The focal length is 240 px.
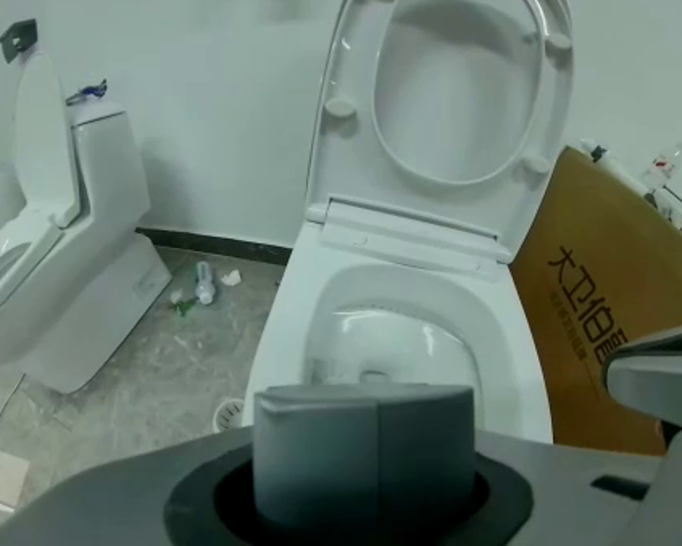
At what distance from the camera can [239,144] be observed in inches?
26.31

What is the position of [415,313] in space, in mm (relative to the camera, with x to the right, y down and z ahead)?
(140, 75, 442)

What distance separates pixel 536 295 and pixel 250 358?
0.817 m

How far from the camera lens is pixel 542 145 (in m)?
0.292

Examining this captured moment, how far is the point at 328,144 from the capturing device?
349mm

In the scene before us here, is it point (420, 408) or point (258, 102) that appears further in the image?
point (258, 102)

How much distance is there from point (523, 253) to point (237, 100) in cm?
92.7

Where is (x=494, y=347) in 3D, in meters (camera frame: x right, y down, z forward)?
(0.220, 0.102, 0.304)

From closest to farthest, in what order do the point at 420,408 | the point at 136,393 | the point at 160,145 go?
the point at 420,408 → the point at 136,393 → the point at 160,145

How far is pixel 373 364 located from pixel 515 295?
29.9 cm

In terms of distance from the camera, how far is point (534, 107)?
0.264 meters

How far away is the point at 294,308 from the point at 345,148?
247 mm

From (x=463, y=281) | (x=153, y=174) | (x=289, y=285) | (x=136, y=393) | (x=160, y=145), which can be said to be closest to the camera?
(x=289, y=285)

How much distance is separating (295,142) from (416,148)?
0.409 meters

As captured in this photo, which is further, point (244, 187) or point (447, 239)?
point (244, 187)

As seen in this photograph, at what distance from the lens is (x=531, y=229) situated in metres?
0.614

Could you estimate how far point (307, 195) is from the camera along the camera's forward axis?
1.267ft

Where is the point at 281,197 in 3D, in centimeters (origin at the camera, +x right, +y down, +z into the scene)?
(-19.2, -24.8, 77.1)

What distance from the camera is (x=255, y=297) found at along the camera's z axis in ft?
2.700

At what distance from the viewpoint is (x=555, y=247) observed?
1.665ft

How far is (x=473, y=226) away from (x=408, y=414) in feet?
1.345

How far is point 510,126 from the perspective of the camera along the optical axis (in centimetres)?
31.4

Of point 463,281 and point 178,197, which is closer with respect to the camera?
point 463,281
